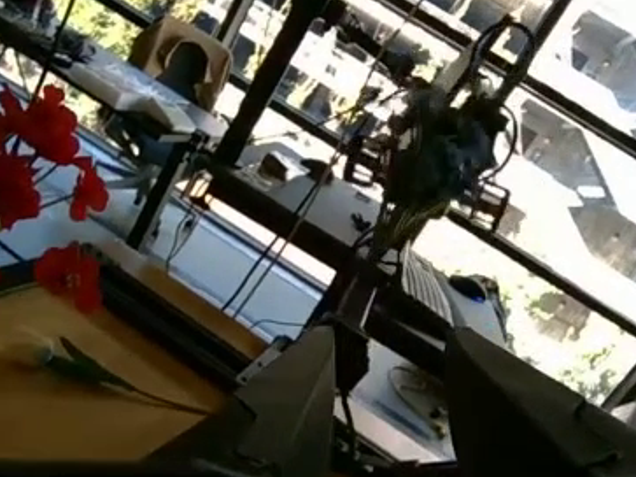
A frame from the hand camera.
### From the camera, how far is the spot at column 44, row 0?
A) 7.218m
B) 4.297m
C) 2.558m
C)

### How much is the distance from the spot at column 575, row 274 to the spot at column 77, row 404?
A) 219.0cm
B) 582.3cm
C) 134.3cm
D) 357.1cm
D)

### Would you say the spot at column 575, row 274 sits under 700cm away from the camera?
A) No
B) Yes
B)

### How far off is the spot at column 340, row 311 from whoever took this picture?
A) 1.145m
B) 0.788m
B)

